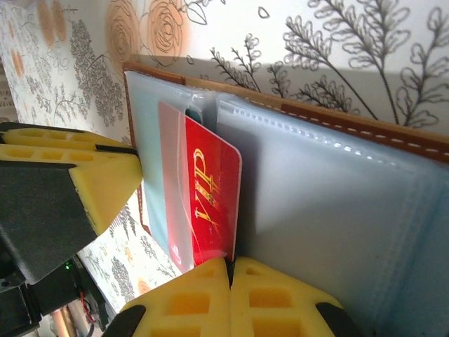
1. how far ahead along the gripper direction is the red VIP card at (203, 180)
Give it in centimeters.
1.1 cm
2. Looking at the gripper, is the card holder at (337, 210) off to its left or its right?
right
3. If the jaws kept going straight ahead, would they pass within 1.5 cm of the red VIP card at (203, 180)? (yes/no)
no
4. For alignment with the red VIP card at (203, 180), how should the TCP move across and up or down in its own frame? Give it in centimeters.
left: 0.9 cm; up: 3.0 cm
